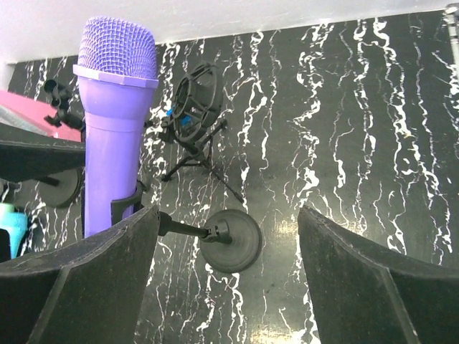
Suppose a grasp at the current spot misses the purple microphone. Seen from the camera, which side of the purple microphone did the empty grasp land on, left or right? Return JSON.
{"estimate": "right"}
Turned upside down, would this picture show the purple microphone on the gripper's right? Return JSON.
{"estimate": "yes"}
